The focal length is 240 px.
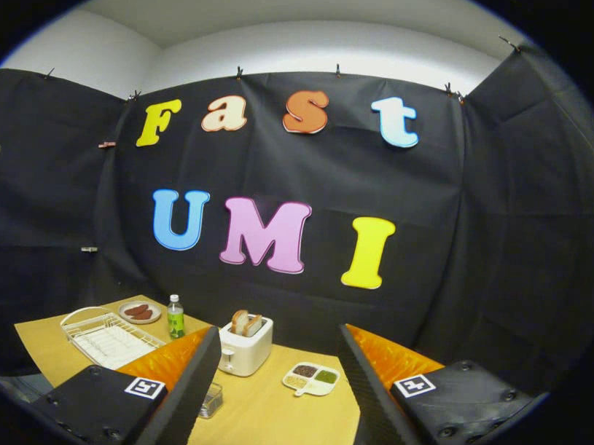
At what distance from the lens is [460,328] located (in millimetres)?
669

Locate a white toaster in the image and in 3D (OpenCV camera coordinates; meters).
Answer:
(245,349), at (-0.131, 0.386, 0.537)

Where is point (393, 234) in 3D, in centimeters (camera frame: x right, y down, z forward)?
(35.9, 4.9, 83.3)

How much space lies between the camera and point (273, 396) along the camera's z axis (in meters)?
0.469

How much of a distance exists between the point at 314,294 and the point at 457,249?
60.3 cm

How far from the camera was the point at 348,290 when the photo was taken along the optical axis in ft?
2.809

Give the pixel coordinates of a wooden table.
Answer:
(278, 429)

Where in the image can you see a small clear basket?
[210,400]

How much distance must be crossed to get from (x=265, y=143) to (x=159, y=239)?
2.323 feet

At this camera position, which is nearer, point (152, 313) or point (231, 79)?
point (152, 313)

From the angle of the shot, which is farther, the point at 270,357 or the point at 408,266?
the point at 408,266

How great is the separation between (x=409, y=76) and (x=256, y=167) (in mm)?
921

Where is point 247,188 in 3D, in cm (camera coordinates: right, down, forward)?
(-19.7, -15.5, 93.3)

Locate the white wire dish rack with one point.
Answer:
[109, 339]

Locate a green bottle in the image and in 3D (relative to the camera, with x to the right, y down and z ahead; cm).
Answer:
[175,316], at (-40.7, 36.0, 66.9)

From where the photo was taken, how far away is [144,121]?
106.2cm

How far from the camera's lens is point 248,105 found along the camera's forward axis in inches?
37.02

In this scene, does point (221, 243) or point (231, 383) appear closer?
point (231, 383)

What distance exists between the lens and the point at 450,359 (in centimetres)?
64.3

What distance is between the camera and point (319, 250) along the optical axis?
877 mm

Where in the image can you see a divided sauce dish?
(311, 379)

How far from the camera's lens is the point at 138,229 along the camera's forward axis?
1.038 metres

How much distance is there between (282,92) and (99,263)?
1.433m
